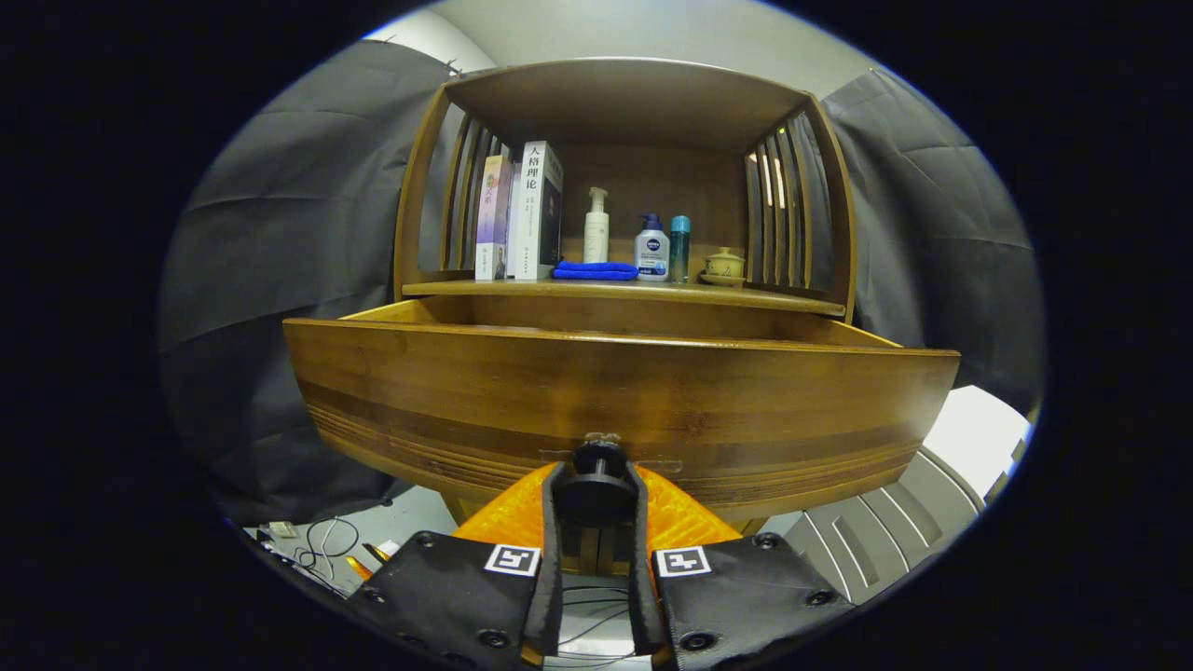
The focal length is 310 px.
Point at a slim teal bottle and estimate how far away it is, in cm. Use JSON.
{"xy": [681, 225], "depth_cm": 50.3}
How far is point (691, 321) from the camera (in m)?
0.393
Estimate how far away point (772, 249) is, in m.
0.482
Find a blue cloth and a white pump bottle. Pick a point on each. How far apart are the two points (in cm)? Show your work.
Blue cloth: pixel (569, 271), depth ≈ 46.3 cm
White pump bottle: pixel (598, 217), depth ≈ 50.2 cm
Gap across the image ≈ 13.8 cm
Depth gap = 50.2 - 46.3 = 3.9 cm
Distance = √(gap across the image² + depth gap²) = √(13.8² + 3.9²) = 14.3 cm
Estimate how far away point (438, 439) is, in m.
0.157
